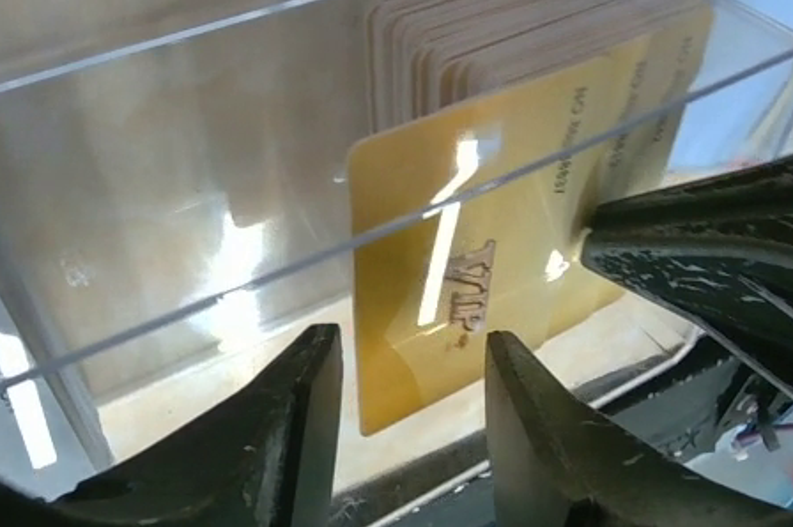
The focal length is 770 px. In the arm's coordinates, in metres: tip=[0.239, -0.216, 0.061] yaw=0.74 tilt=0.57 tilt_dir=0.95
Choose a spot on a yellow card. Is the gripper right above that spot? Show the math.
Yellow card: pixel (475, 273)
Where the gripper would land: (390, 329)
Gap right in the image ≈ 0.020 m
Gap up in the image ≈ 0.006 m
Image right, in the arm's axes = (cos(yaw), sin(yaw)) = (cos(0.74), sin(0.74)) = (0.738, 0.674)
Image up, in the arm's axes = (-sin(yaw), cos(yaw)) = (-0.674, 0.738)
Move = gap right · image right + gap up · image up = 0.020 · (0.738, 0.674) + 0.006 · (-0.674, 0.738) = (0.011, 0.018) m
New position = tip + move = (0.239, -0.216) + (0.011, 0.018) = (0.250, -0.198) m
Distance to move = √(0.011² + 0.018²) = 0.021 m
Lined up (within 0.02 m)? 0.021 ≥ 0.02, so no
